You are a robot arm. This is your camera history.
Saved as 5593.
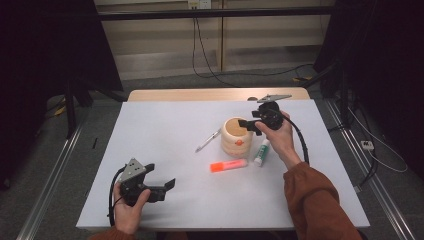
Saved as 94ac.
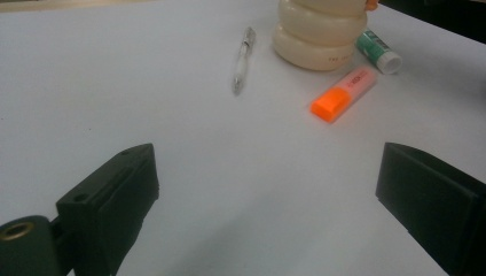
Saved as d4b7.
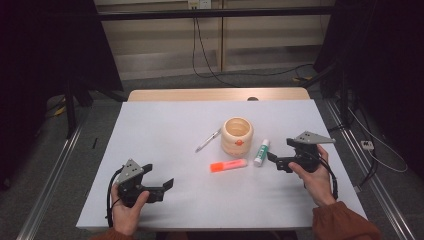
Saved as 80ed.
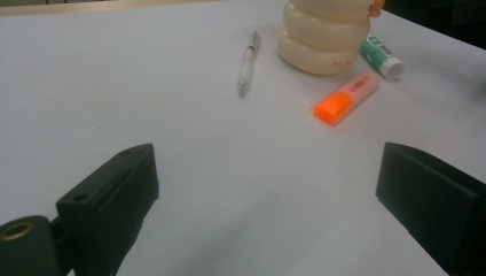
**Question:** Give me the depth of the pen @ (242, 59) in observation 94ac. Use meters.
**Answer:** 0.290 m

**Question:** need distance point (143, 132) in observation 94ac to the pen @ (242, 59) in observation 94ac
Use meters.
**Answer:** 0.151 m

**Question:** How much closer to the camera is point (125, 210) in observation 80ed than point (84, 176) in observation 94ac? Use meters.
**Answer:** 0.090 m

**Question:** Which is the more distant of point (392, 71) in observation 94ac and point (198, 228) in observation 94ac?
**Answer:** point (392, 71) in observation 94ac

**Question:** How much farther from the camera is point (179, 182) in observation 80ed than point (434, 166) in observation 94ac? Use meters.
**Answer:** 0.099 m

